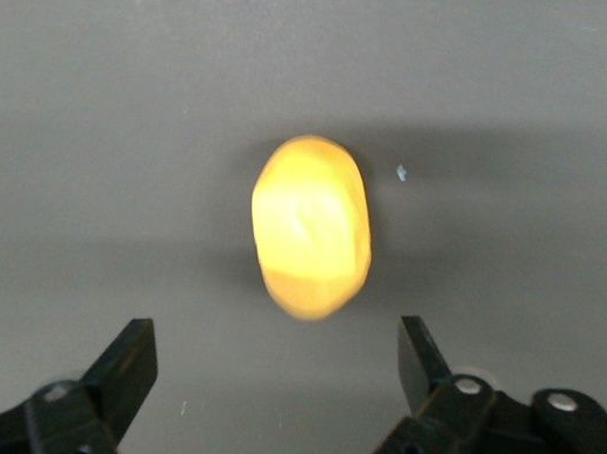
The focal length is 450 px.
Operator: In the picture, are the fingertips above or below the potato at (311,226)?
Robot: Below.
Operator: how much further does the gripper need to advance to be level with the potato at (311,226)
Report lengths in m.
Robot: 0.052
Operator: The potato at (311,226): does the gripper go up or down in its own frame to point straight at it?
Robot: up
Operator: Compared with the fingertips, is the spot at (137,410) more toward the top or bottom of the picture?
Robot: Bottom.
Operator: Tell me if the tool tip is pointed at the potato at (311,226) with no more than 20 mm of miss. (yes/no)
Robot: No.
